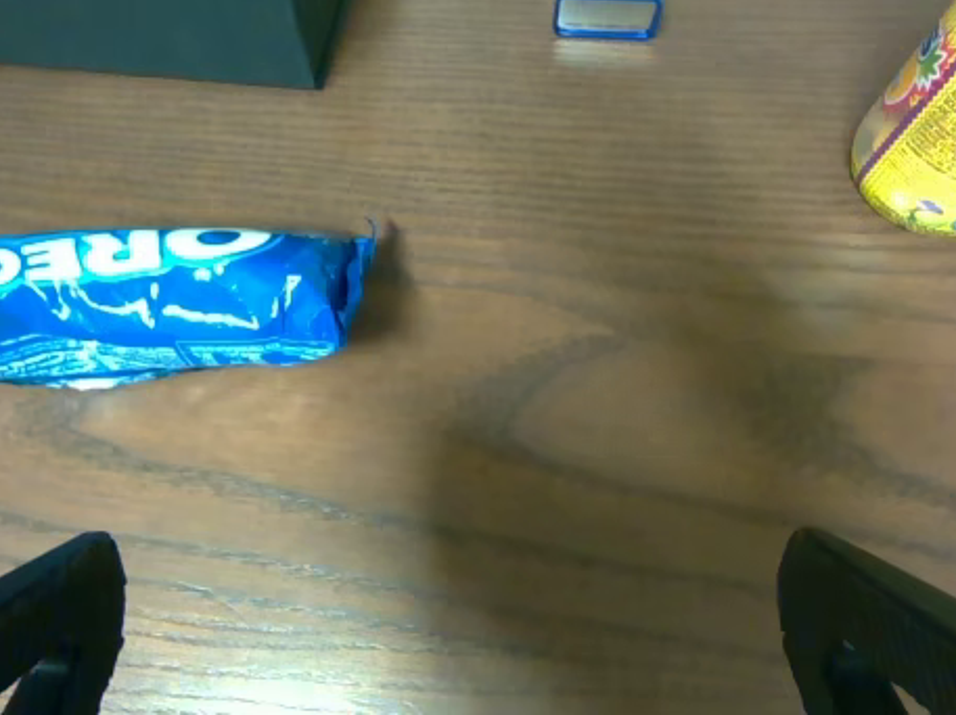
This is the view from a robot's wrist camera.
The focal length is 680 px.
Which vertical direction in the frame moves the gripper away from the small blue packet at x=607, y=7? down
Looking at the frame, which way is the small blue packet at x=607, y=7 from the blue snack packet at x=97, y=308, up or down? up
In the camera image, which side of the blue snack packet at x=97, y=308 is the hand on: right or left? right
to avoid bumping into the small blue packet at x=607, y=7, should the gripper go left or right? left
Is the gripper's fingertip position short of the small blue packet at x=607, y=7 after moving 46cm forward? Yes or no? No.
